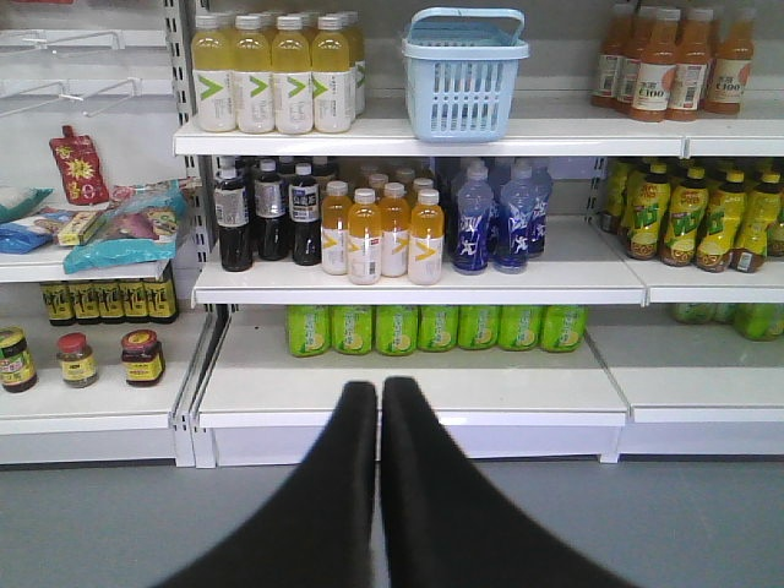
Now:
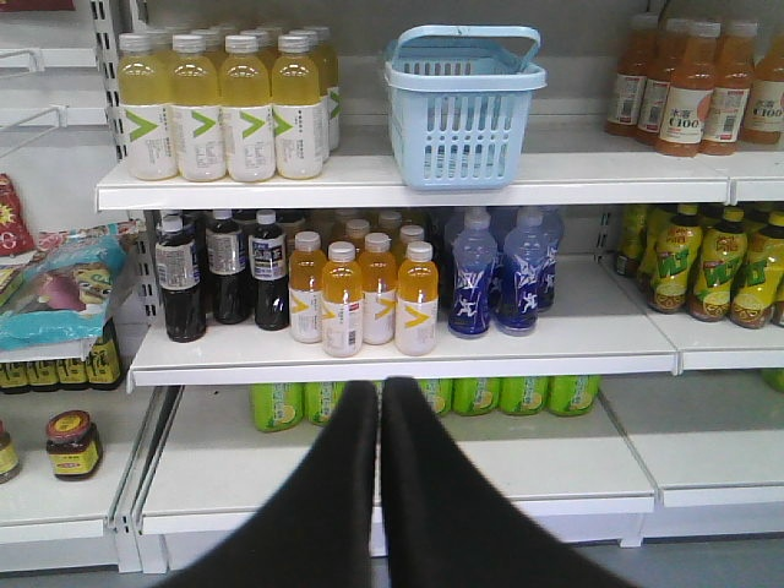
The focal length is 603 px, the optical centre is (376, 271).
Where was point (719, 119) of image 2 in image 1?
[682, 90]
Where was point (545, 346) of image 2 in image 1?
[534, 281]
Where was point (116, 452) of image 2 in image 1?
[176, 368]
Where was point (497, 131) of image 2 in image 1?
[490, 93]
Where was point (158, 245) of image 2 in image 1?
[217, 189]
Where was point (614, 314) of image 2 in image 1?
[596, 260]
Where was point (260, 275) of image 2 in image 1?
[297, 217]
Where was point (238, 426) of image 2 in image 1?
[275, 353]
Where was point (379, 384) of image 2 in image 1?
[393, 308]
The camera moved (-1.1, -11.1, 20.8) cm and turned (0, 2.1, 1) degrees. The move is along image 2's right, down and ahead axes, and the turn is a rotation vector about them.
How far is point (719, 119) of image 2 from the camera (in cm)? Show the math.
Same point in image 1: (682, 90)
Lens distortion: small
Corrected for the turn = (682, 90) rotated by (0, -2.1, -1) degrees = (652, 88)
Disparity in x = 652 - 719 = -67 px
Pixels from centre = 652 - 376 = 276 px
Depth = (focal length * move right - pixels from centre * move ahead) / disparity = (603 * (-1.1) - 276 * 20.8) / (-67) = (-663.3 - 5740.8) / (-67) = -6404.1 / (-67) = 95.6 cm
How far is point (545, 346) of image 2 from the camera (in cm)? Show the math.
Same point in image 1: (534, 281)
Lens distortion: small
Corrected for the turn = (534, 281) rotated by (0, -2.1, -1) degrees = (511, 278)
Disparity in y = 278 - 346 = -68 px
Pixels from centre = 278 - 271 = 7 px
Depth = (focal length * move down - pixels from centre * move ahead) / disparity = (603 * (-11.1) - 7 * 20.8) / (-68) = (-6693.3 - 145.6) / (-68) = -6838.9 / (-68) = 100.6 cm
